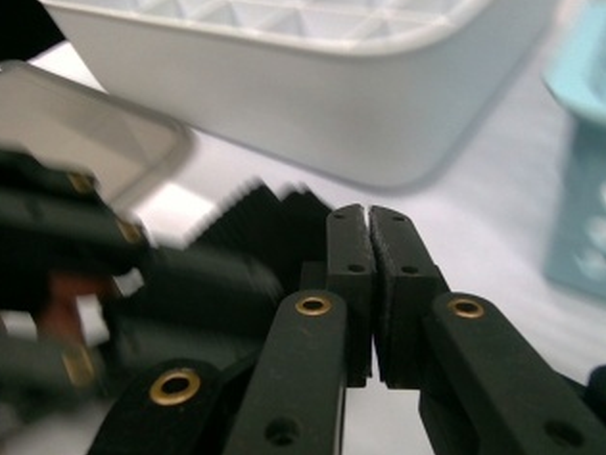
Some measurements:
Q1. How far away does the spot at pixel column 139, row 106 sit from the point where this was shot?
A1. 31.7 cm

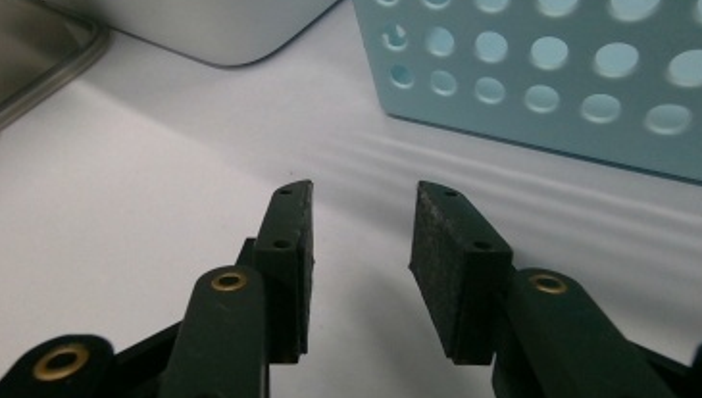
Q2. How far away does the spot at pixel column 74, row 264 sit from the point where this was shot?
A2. 15.5 cm

